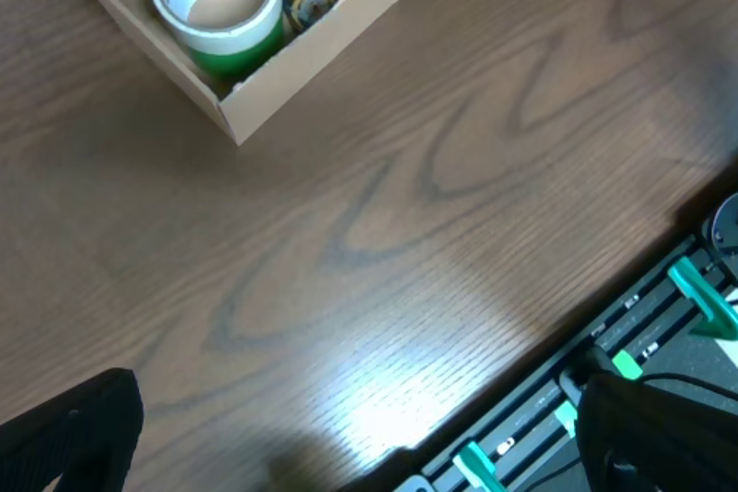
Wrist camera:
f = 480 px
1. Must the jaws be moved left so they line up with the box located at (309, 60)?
yes
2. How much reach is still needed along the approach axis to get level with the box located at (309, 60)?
30.9cm
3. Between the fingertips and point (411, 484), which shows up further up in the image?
the fingertips
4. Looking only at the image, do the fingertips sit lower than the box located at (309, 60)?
yes
